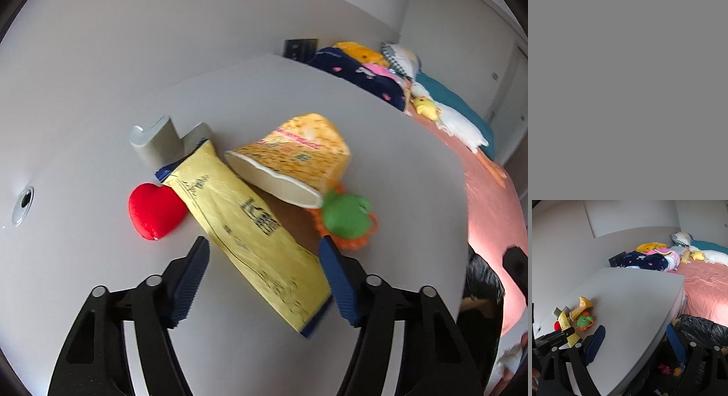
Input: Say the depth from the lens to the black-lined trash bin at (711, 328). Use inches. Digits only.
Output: 8.2
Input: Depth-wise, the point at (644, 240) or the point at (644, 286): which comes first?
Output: point at (644, 286)
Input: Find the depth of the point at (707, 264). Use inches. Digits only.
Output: 32.1
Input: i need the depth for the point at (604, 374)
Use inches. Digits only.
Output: 5.0
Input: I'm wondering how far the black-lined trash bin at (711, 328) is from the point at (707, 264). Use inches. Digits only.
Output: 42.7
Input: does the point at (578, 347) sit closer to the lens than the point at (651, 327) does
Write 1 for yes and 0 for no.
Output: 1
